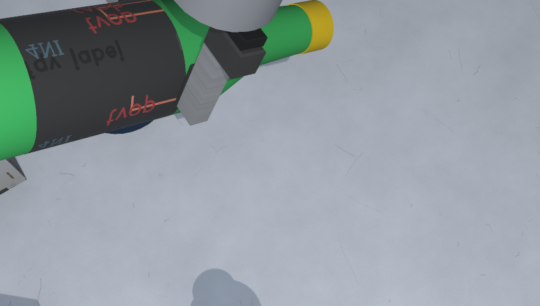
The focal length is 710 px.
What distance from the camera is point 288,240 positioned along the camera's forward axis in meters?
0.545

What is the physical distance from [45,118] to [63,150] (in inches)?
11.30

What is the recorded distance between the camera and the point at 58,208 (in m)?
0.558

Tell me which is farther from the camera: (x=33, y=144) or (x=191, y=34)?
(x=191, y=34)

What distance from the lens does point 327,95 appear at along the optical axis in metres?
0.588

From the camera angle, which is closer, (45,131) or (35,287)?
(45,131)

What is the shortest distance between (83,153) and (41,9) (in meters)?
0.146

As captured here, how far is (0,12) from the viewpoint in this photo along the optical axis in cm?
62.4

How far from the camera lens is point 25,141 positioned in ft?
0.984

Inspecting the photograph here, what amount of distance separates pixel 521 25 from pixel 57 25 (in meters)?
0.434

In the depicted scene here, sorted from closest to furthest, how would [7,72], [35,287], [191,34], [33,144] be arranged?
[7,72] → [33,144] → [191,34] → [35,287]

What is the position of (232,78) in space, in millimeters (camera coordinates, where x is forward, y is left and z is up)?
(302, 16, 32)

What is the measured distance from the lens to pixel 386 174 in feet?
1.845

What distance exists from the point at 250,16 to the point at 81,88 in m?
0.080

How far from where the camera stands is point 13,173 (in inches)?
21.55

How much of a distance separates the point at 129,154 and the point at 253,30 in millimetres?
303

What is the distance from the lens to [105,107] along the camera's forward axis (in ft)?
1.039

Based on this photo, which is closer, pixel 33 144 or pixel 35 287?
pixel 33 144

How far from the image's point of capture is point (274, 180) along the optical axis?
56.2 centimetres

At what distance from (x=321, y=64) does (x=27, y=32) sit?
335 millimetres

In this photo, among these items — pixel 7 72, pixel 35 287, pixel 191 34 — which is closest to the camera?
pixel 7 72

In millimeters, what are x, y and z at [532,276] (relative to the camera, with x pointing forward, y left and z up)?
(531, -196, -93)

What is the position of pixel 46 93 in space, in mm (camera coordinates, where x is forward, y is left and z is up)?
(295, 93, 25)
